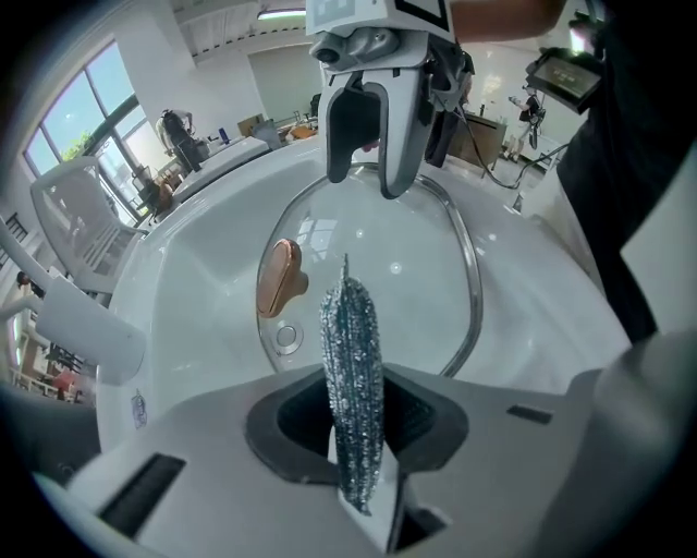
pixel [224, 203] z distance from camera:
226 mm
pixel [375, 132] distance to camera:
144 mm
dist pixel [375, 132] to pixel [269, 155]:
232 mm
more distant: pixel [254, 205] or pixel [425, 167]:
pixel [254, 205]
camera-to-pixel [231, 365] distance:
176 mm
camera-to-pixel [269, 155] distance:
256 mm
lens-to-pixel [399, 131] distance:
82 mm
